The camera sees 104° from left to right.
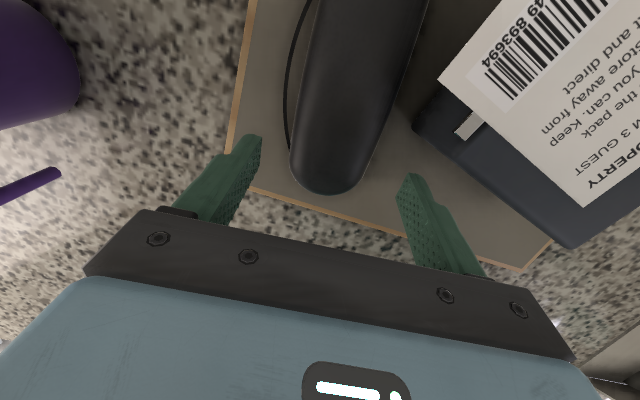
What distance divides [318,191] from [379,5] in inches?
4.45

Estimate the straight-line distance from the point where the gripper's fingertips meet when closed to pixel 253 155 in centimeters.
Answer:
4.8

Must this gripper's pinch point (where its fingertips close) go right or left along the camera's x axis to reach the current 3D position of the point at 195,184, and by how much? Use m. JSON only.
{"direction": "left", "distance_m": 0.055}

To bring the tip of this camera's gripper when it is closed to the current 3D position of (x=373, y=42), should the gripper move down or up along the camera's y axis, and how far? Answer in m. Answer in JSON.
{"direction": "up", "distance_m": 0.067}

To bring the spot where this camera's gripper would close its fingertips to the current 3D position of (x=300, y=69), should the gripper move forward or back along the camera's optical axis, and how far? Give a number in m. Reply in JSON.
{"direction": "forward", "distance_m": 0.026}

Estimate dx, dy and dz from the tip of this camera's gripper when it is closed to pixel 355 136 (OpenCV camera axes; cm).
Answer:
(1.5, -2.2, 0.9)

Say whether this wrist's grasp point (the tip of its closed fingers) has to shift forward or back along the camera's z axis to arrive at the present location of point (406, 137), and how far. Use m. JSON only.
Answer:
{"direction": "forward", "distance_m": 0.047}

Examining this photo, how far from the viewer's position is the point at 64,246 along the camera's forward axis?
0.895 ft

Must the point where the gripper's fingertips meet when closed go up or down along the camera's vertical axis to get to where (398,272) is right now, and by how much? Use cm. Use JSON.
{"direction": "down", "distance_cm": 3.8}

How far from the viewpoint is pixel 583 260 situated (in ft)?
0.875

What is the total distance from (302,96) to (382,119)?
2.08 inches

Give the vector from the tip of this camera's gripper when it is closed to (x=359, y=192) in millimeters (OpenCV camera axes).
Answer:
(27, 12, 71)

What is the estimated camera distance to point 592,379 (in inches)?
14.06

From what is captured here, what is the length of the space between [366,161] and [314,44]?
3.08 inches

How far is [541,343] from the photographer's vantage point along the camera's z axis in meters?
0.059

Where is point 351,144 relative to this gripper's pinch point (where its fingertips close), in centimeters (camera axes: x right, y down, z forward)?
(1.3, -1.7, 1.2)

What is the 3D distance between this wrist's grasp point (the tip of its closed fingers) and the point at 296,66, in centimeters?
8.3

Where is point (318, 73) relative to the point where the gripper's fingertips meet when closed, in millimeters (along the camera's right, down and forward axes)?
(-9, -54, -8)

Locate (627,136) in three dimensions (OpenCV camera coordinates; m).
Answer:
(0.148, -0.031, 0.121)

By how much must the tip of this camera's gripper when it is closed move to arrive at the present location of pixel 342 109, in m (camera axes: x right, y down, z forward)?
(0.006, -0.036, 0.000)
